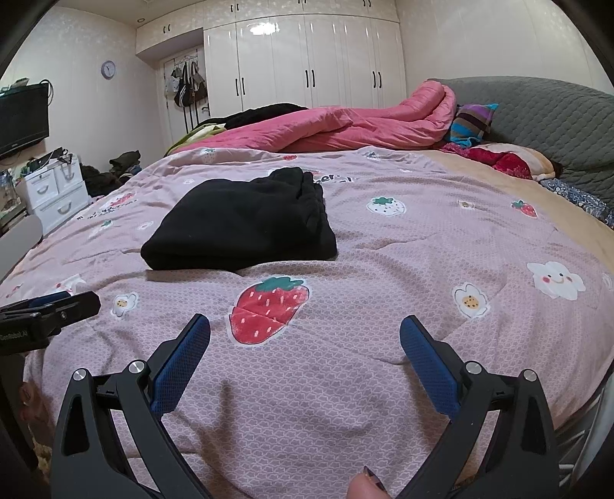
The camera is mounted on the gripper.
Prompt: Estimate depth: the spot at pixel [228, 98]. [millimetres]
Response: I'd say 2200mm.

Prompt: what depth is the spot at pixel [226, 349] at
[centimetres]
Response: 13.7cm.

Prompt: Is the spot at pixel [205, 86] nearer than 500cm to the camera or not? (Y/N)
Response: Y

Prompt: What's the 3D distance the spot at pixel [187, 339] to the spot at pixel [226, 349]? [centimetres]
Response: About 5.9cm apart.

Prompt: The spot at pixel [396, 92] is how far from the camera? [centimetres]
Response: It's 224.4cm away.

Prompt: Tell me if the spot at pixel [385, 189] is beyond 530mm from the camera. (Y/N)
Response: N

